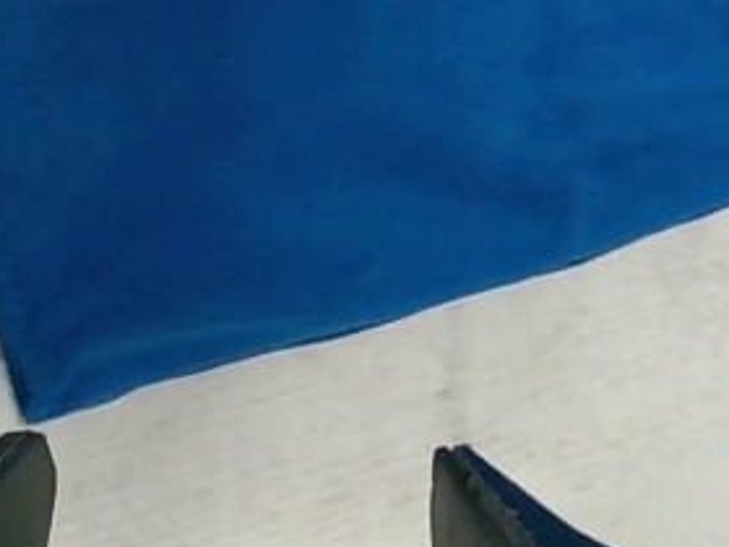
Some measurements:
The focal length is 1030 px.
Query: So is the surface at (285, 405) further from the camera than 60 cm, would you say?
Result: No.
